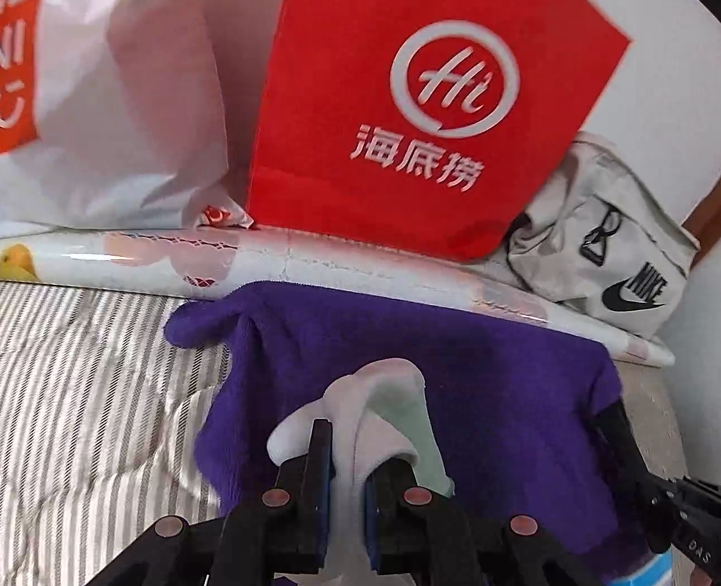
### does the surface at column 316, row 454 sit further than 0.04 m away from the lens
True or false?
True.

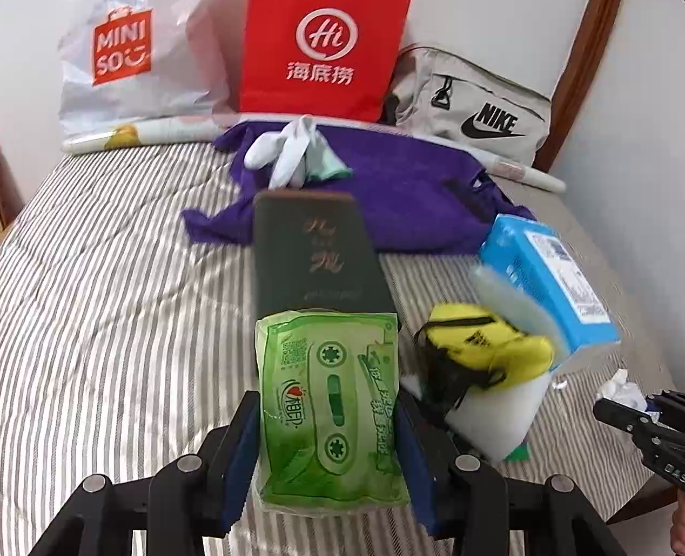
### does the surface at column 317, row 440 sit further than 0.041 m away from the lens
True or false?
True.

